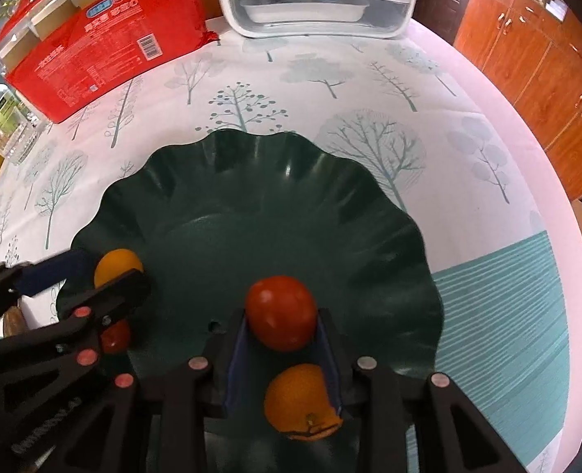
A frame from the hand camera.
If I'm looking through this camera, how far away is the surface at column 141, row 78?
about 245 millimeters

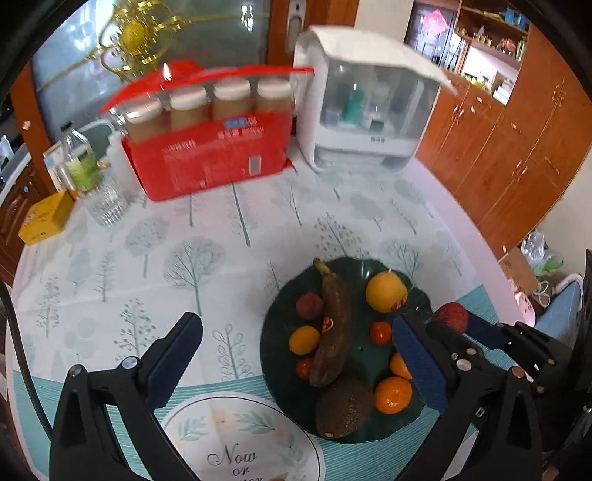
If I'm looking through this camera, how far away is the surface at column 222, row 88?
about 255 millimeters

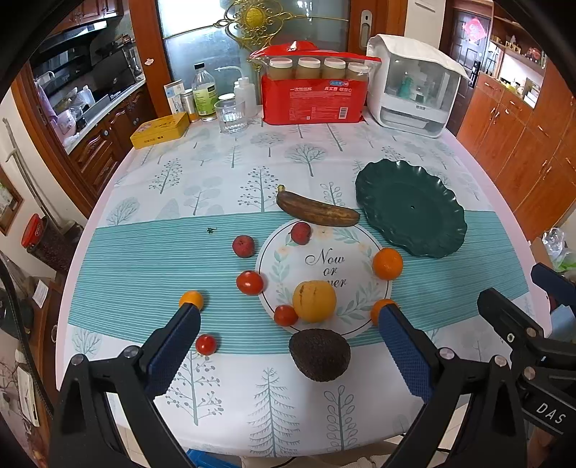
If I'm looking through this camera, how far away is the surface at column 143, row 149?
about 532 millimeters

